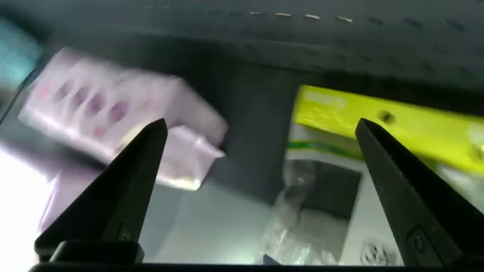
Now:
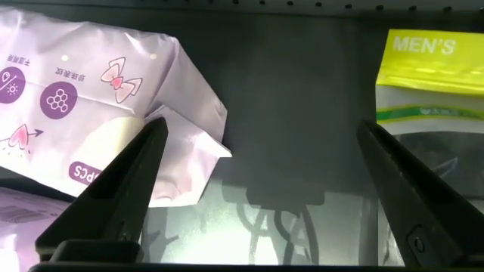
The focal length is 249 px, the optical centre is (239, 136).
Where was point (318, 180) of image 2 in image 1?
[246, 184]
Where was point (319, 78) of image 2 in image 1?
[267, 112]
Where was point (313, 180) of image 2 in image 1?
[243, 183]
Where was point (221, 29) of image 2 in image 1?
[214, 69]
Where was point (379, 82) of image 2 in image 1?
[296, 121]
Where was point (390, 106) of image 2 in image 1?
[297, 138]
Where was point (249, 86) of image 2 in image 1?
[221, 111]
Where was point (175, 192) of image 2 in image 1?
hidden
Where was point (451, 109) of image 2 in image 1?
[332, 147]
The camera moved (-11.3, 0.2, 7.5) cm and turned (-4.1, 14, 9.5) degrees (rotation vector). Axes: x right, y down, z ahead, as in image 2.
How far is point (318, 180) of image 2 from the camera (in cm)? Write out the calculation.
Same point in image 1: (246, 184)
Lens distortion: small
Without the rotation = (246, 184) rotated by (4.1, -14, -9.5) degrees = (191, 170)
Parallax in x = 191 − 318 = -127 px
Pixels from centre = 191 − 239 = -48 px
Depth = (focal length × move right − pixels from centre × move ahead) ÷ parallax = (249 × (-11.3) − (-48) × 7.5) ÷ (-127) = (-2813.7 − (-360)) ÷ (-127) = -2453.7 ÷ (-127) = 19.3 cm
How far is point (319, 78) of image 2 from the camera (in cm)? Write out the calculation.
Same point in image 1: (267, 112)
Lens distortion: small
Without the rotation = (267, 112) rotated by (4.1, -14, -9.5) degrees = (200, 94)
Parallax in x = 200 − 319 = -119 px
Pixels from centre = 200 − 239 = -39 px
Depth = (focal length × move right − pixels from centre × move ahead) ÷ parallax = (249 × (-11.3) − (-39) × 7.5) ÷ (-119) = (-2813.7 − (-292.5)) ÷ (-119) = -2521.2 ÷ (-119) = 21.2 cm
